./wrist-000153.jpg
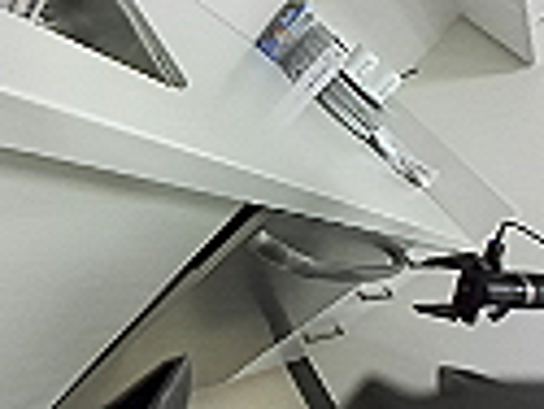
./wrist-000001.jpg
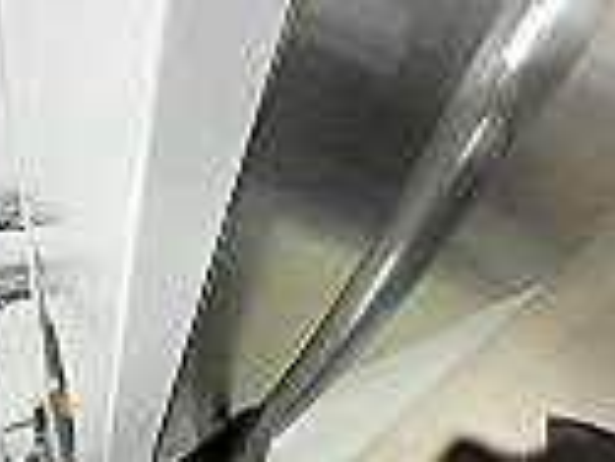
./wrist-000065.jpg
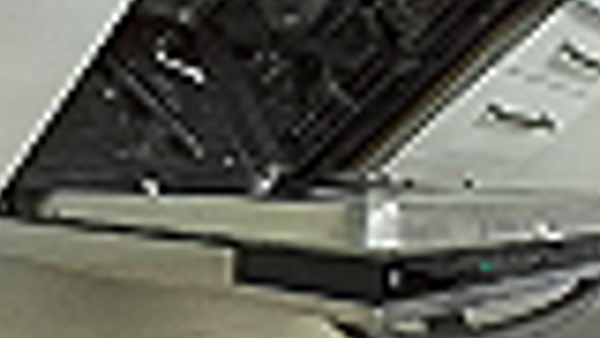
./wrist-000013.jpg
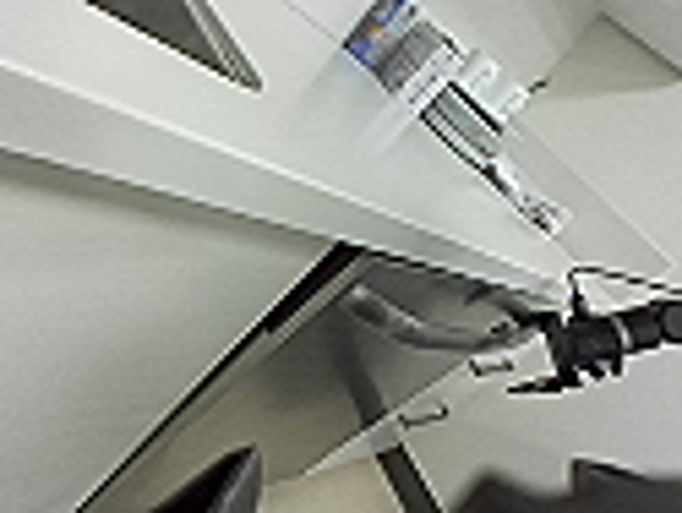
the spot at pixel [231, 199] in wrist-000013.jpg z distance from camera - 1.0 feet
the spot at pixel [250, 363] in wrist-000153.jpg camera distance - 4.2 feet
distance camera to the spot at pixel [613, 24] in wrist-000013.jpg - 4.5 feet
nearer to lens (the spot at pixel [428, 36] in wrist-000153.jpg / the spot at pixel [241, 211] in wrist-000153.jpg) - the spot at pixel [241, 211] in wrist-000153.jpg
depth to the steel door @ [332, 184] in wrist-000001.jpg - 0.7 feet
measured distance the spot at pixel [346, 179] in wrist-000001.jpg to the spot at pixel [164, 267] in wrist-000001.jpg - 0.3 feet
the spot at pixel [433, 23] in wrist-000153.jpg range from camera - 4.6 feet
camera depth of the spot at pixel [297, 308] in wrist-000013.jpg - 1.7 feet
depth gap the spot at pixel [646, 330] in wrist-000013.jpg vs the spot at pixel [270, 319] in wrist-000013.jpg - 0.7 feet
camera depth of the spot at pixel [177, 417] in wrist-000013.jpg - 1.9 feet
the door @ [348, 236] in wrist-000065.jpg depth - 1.6 feet
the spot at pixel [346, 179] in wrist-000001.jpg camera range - 0.7 feet
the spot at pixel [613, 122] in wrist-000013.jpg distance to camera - 4.5 feet
